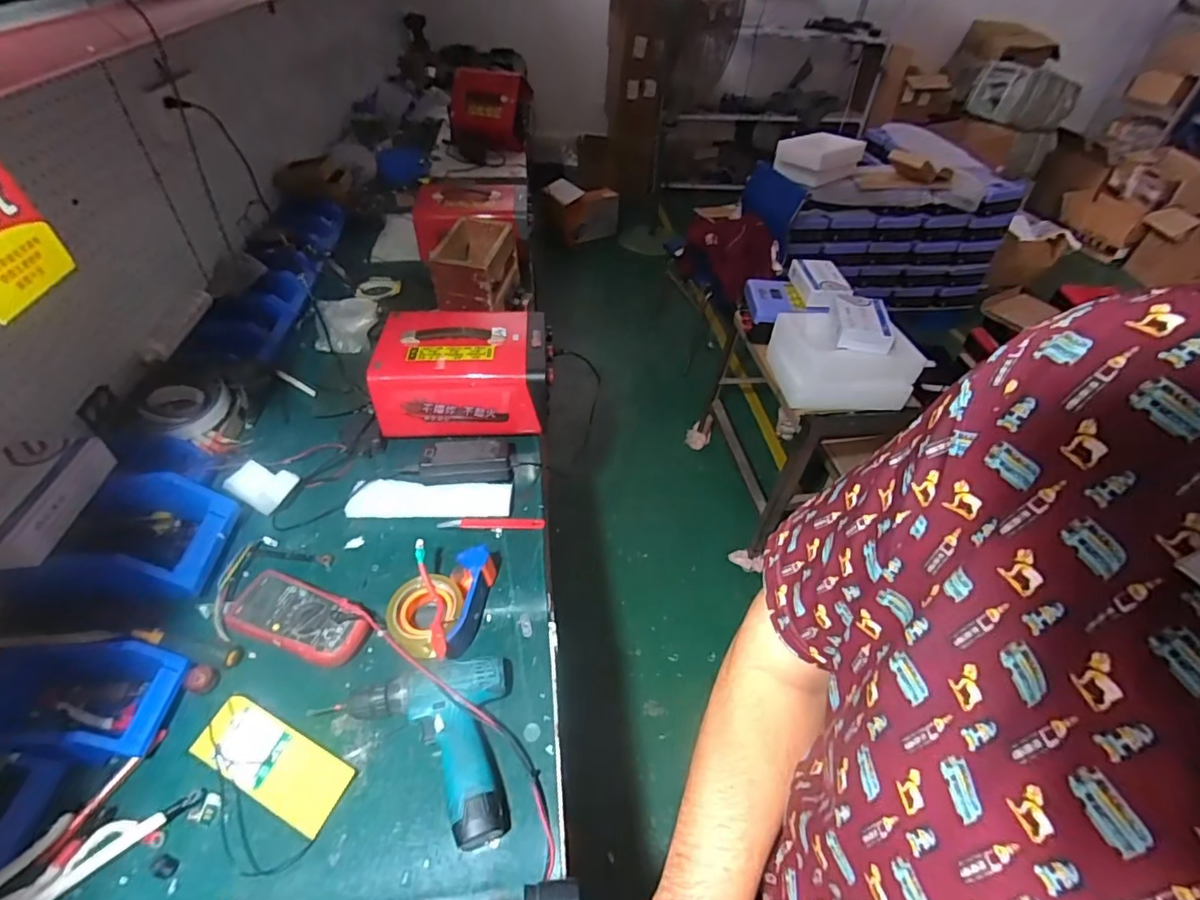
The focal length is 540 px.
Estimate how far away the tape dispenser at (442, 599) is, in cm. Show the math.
Endpoints: (468, 548), (429, 659)
Actual size ≈ 16.3 cm
Size in pixels = √((468 - 429)² + (659 - 548)²) = 118 px
Distance from the camera = focal length × actual size / size in pixels = 540 × 16.3 / 118 = 74.6 cm
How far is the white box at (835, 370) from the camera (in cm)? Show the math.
Endpoints: (767, 364), (928, 359)
Actual size ≈ 42.3 cm
Size in pixels = √((928 - 767)² + (364 - 359)²) = 161 px
Distance from the camera = focal length × actual size / size in pixels = 540 × 42.3 / 161 = 141.9 cm
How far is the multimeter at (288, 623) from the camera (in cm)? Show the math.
Endpoints: (238, 594), (363, 645)
Actual size ≈ 18.3 cm
Size in pixels = √((363 - 238)² + (645 - 594)²) = 135 px
Distance from the camera = focal length × actual size / size in pixels = 540 × 18.3 / 135 = 73.2 cm
